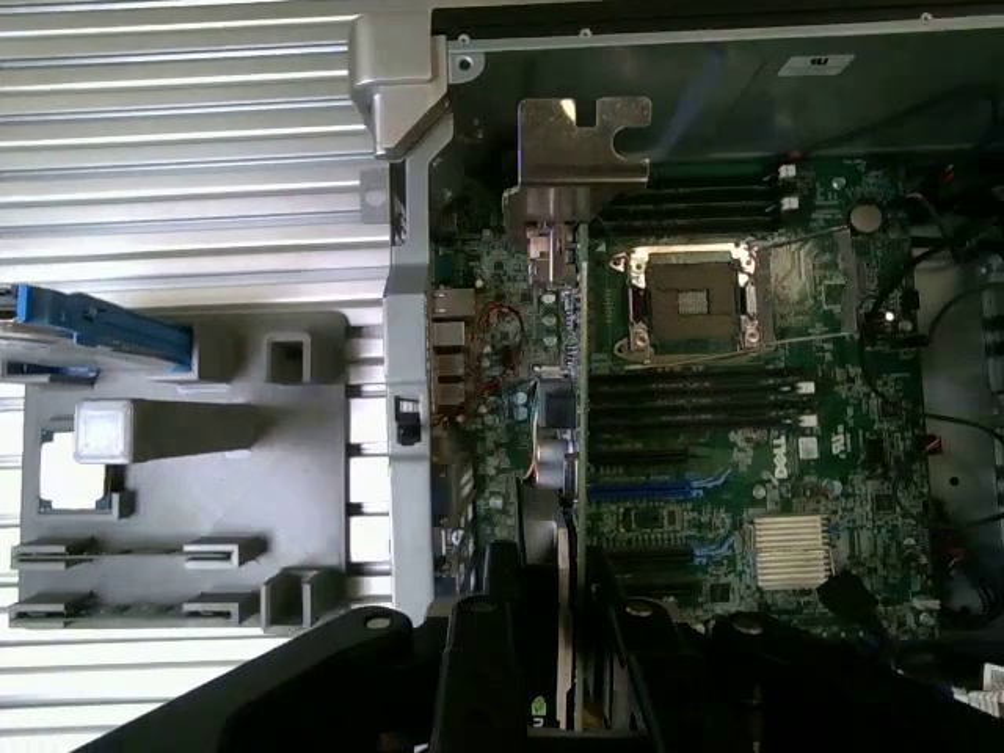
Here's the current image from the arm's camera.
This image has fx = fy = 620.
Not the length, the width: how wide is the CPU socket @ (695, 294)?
8.5 centimeters.
